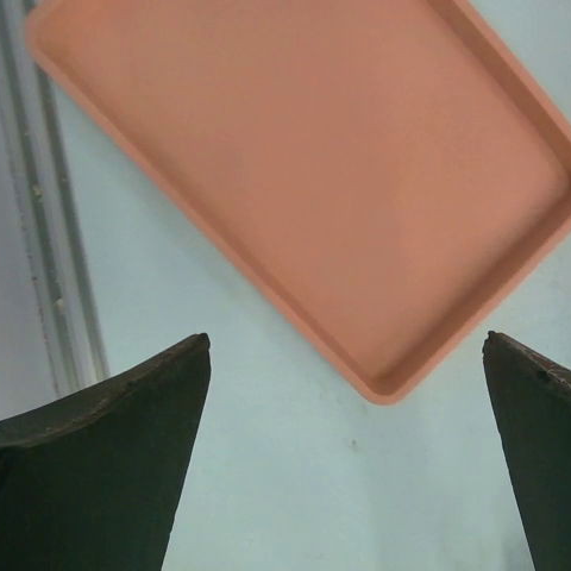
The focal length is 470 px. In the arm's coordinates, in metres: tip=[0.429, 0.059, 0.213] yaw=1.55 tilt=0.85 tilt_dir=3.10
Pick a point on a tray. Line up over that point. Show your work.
Tray: pixel (314, 179)
Where the gripper would land: (344, 305)
Error right in the picture ≈ -0.020 m
Error up in the picture ≈ 0.090 m
Picture right, in the arm's axes = (cos(yaw), sin(yaw)) = (cos(1.55), sin(1.55)) = (0.021, 1.000)
Picture up, in the arm's axes = (-sin(yaw), cos(yaw)) = (-1.000, 0.021)
Move = error right × picture right + error up × picture up = -0.020 × (0.021, 1.000) + 0.090 × (-1.000, 0.021) = (-0.090, -0.018) m
New position = tip + move = (0.429, 0.059) + (-0.090, -0.018) = (0.339, 0.041) m
Length of the move = √((-0.090)² + (-0.018)²) = 0.092 m
Lined up to begin with (within 0.02 m)? 0.092 ≥ 0.02, so no
